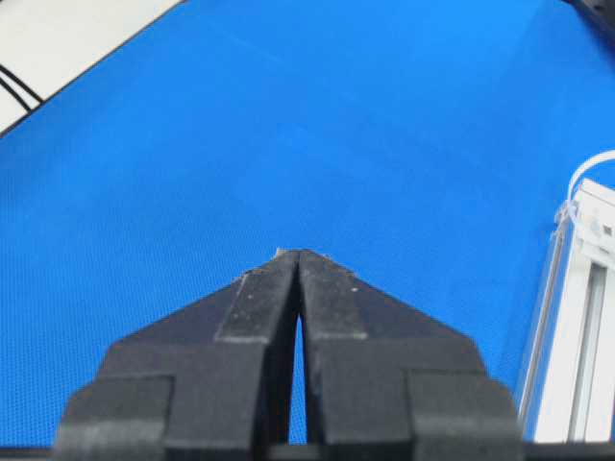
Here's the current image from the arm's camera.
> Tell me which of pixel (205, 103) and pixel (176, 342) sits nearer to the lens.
Pixel (176, 342)
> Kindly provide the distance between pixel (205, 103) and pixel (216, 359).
0.272 metres
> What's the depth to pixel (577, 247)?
0.293 metres
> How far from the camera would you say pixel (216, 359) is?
0.090 metres
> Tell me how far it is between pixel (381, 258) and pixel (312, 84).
0.129 metres
